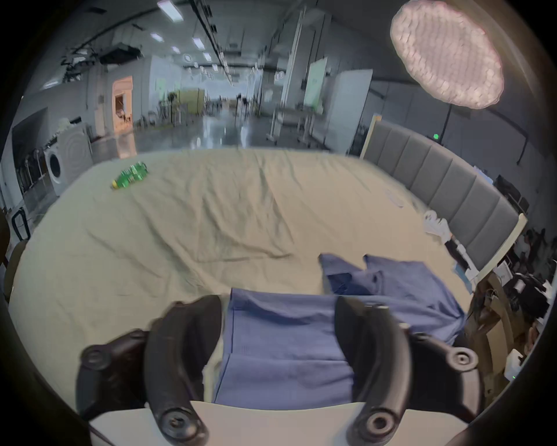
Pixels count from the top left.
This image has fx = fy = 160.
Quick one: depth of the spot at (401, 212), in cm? 57.0 cm
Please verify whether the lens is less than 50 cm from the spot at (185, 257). yes
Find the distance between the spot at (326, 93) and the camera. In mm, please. 3001 mm
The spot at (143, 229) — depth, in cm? 29.8 cm
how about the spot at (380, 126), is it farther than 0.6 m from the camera yes
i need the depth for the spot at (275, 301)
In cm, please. 23.3 cm
